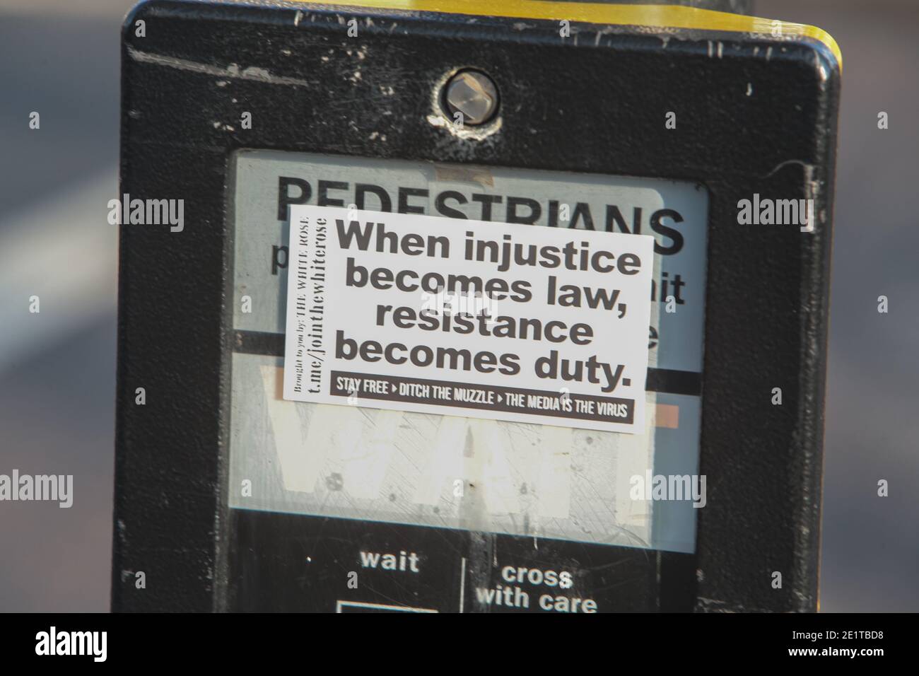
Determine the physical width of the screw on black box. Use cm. 1.3
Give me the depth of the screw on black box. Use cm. 40.8
